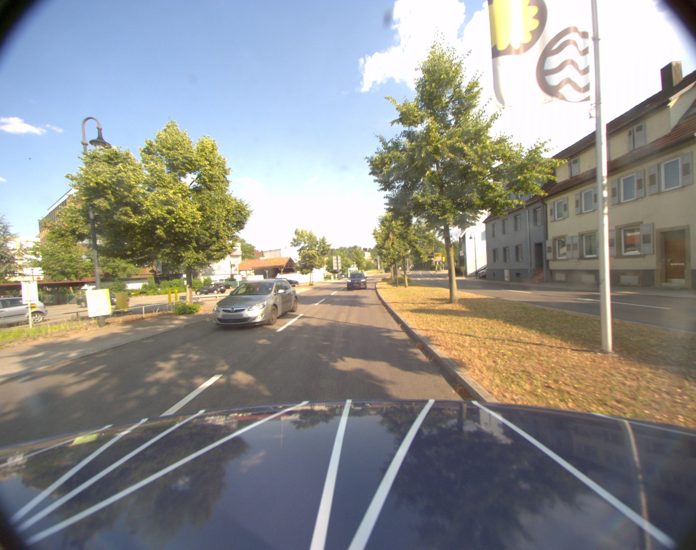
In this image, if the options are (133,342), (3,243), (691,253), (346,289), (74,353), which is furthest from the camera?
(3,243)

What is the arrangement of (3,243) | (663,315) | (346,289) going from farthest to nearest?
(3,243) → (346,289) → (663,315)

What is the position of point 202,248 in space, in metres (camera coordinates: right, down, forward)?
(-6.22, -1.26, 10.37)

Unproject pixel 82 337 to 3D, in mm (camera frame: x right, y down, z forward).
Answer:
(-8129, 1805, 7438)

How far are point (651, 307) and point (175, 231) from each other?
1680 centimetres

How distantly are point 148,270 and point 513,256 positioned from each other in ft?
213

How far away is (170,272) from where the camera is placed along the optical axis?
61788mm

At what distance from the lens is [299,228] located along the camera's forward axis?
32940mm

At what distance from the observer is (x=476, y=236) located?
42773 millimetres

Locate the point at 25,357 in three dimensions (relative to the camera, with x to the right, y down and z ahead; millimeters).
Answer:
(-7424, 1824, 5594)

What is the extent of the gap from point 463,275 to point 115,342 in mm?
46029

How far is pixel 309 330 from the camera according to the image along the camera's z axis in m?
7.44

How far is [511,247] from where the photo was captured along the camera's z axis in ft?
82.7

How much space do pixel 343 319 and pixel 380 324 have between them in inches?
63.3

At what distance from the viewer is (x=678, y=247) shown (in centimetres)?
1189

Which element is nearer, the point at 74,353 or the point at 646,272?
the point at 74,353

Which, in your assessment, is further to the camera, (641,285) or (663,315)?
(641,285)

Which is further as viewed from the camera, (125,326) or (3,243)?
(3,243)

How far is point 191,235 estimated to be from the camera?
386 inches

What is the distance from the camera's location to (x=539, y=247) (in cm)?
2147

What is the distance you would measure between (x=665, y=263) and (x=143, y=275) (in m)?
70.2

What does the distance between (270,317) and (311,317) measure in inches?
90.2

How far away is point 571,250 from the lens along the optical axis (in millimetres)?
17743
